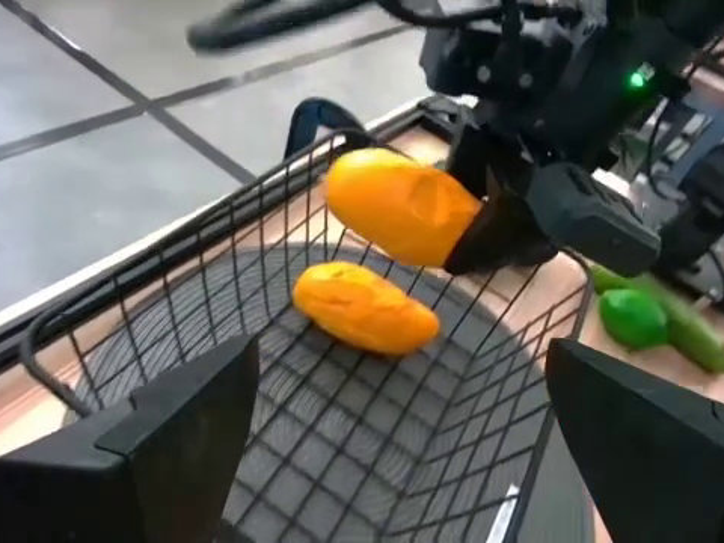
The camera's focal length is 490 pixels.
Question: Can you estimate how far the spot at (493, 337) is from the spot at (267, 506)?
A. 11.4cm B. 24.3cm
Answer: B. 24.3cm

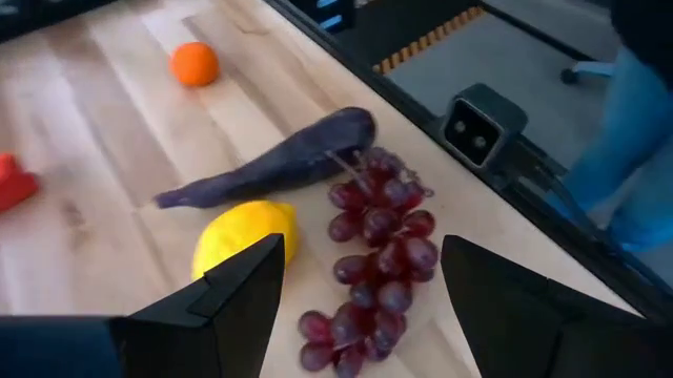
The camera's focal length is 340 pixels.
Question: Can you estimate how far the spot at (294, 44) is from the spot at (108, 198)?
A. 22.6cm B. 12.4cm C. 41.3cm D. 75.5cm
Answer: A. 22.6cm

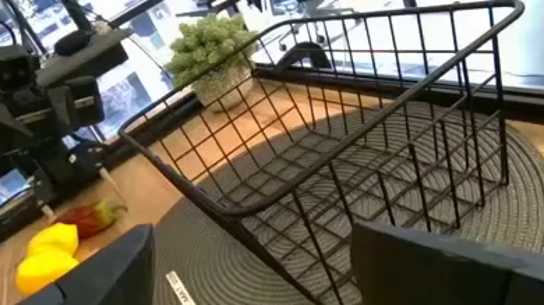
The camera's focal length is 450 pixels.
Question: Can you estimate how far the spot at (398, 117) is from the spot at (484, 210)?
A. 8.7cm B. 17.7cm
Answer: B. 17.7cm

